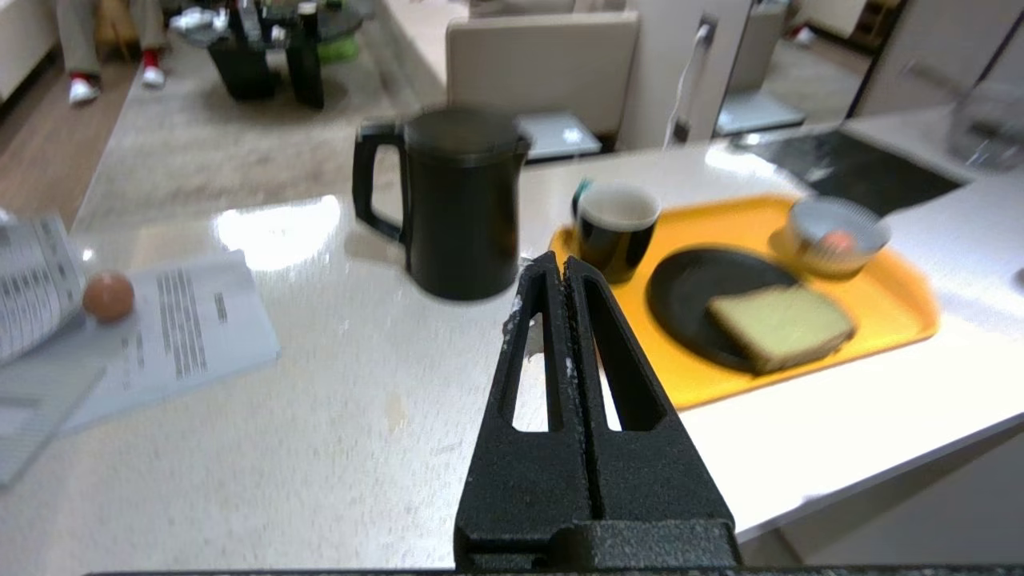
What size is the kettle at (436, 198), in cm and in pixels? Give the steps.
Real size ~ 20.4 cm
Endpoints: (427, 291), (446, 107)
Apparent size = sqrt((446 - 427)**2 + (291 - 107)**2) = 185 px
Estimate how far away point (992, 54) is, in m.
1.164
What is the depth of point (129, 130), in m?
2.725
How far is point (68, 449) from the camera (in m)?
0.443
